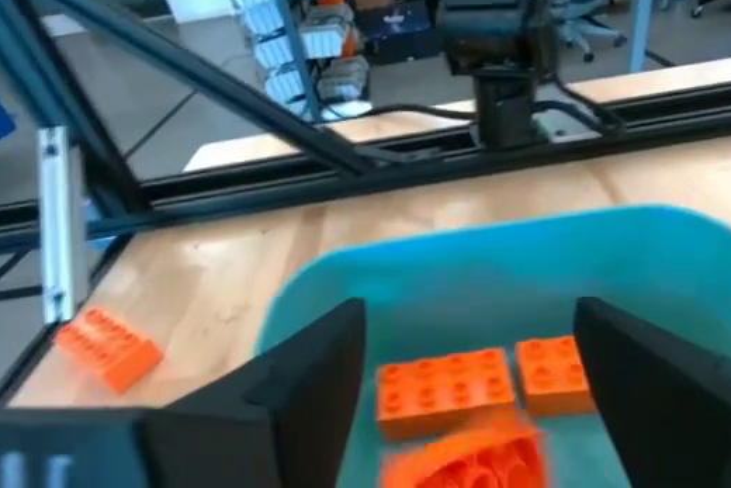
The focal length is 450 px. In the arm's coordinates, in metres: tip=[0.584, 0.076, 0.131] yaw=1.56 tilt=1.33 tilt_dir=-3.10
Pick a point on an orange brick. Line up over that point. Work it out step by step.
Orange brick: at (435, 390)
Where the gripper would land: below the picture
Gap right in the picture ≈ -0.026 m
Gap up in the picture ≈ 0.051 m
Picture right, in the arm's axes = (cos(yaw), sin(yaw)) = (cos(1.56), sin(1.56)) = (0.011, 1.000)
Picture up, in the arm's axes = (-sin(yaw), cos(yaw)) = (-1.000, 0.011)
Move = gap right × picture right + gap up × picture up = -0.026 × (0.011, 1.000) + 0.051 × (-1.000, 0.011) = (-0.051, -0.025) m
Target = tip + move = (0.584, 0.076) + (-0.051, -0.025) = (0.533, 0.051) m
Length of the move = √((-0.051)² + (-0.025)²) = 0.057 m
Lined up already (within 0.02 m)? 0.057 ≥ 0.02, so no
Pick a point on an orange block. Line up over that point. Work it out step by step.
Orange block: at (117, 353)
Where the gripper would land: below the picture
Gap right in the picture ≈ -0.216 m
Gap up in the picture ≈ 0.099 m
Picture right, in the arm's axes = (cos(yaw), sin(yaw)) = (cos(1.56), sin(1.56)) = (0.011, 1.000)
Picture up, in the arm's axes = (-sin(yaw), cos(yaw)) = (-1.000, 0.011)
Move = gap right × picture right + gap up × picture up = -0.216 × (0.011, 1.000) + 0.099 × (-1.000, 0.011) = (-0.101, -0.215) m
Target = tip + move = (0.584, 0.076) + (-0.101, -0.215) = (0.483, -0.139) m
Length of the move = √((-0.101)² + (-0.215)²) = 0.238 m
Lined up already (within 0.02 m)? 0.238 ≥ 0.02, so no
